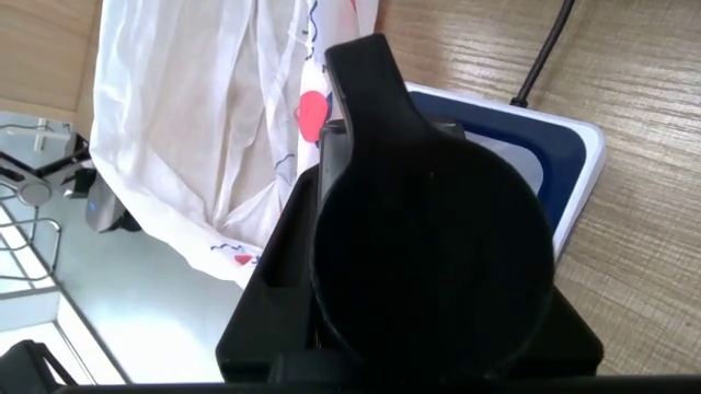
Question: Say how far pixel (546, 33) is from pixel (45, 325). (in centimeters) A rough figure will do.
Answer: ~309 cm

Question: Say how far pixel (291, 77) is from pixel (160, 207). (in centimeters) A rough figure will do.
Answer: ~15 cm

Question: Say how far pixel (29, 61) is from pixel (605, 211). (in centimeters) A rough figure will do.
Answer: ~68 cm

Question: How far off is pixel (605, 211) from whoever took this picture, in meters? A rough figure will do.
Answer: Approximately 0.18 m.

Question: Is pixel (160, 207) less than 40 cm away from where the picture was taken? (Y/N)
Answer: Y

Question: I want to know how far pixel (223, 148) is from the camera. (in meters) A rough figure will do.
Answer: The camera is 0.34 m from pixel (223, 148).

